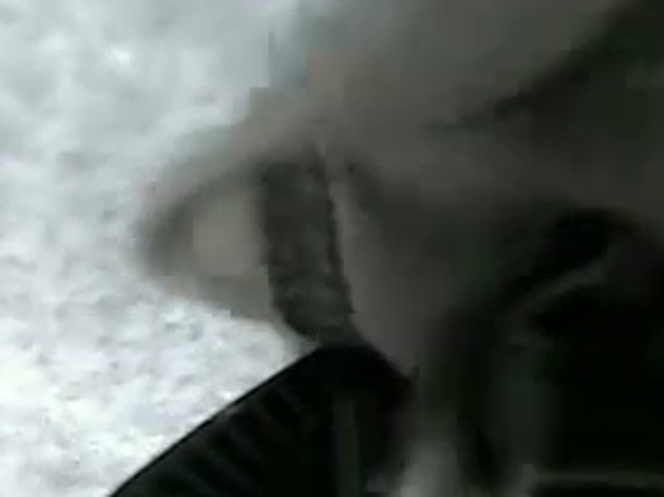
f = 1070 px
Which is further into the scene, point (90, 444) or point (97, 187)?
Answer: point (90, 444)
Not the pixel distance, the real one: how far is point (97, 187) from point (90, 444) in cm? A rough figure will do. Just the number.
Answer: 6
Looking at this photo, is point (191, 422) farther from the camera than point (257, 154)?
Answer: yes
Tell me the distance from the viewpoint to point (295, 24). Use cm. A rough figure will do. Just the number.
Answer: 9
